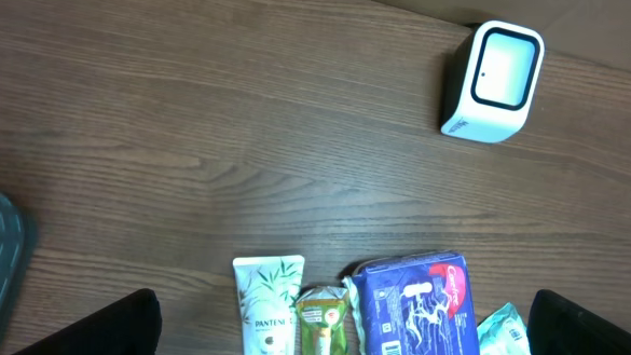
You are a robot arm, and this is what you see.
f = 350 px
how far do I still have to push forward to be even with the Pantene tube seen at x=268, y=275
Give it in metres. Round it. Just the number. 0.23
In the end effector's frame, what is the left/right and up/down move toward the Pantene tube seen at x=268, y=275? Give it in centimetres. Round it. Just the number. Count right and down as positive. -8, 18
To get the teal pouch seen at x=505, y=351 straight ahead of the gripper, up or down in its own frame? down
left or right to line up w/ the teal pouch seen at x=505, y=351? right
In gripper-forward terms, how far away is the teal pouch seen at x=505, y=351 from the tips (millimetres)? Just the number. 215
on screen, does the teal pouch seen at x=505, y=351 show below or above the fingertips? below
